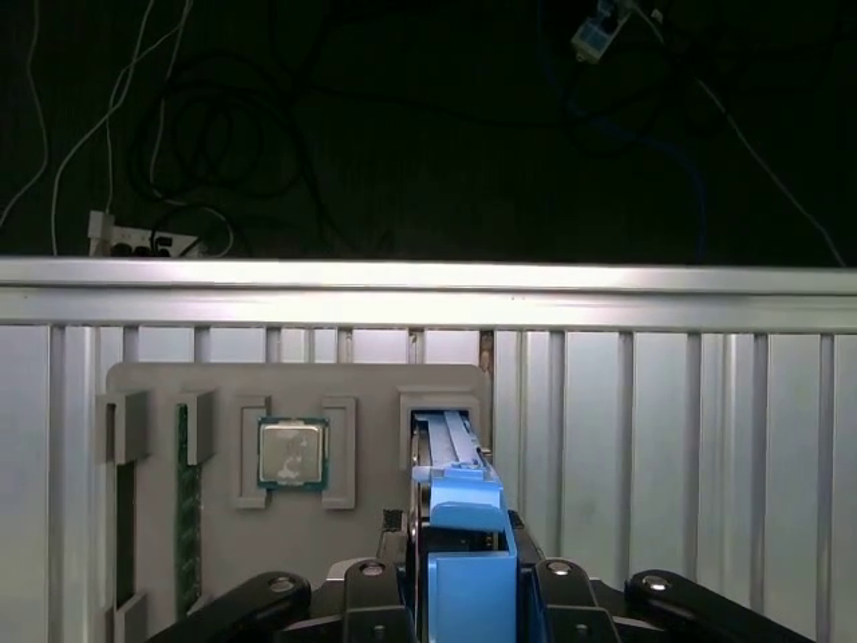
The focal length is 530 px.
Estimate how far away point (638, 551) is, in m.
0.300
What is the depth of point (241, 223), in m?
1.115
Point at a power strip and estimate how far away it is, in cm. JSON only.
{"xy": [105, 235], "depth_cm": 110.6}
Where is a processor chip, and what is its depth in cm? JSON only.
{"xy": [292, 442], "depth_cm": 27.4}
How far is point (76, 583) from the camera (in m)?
0.292
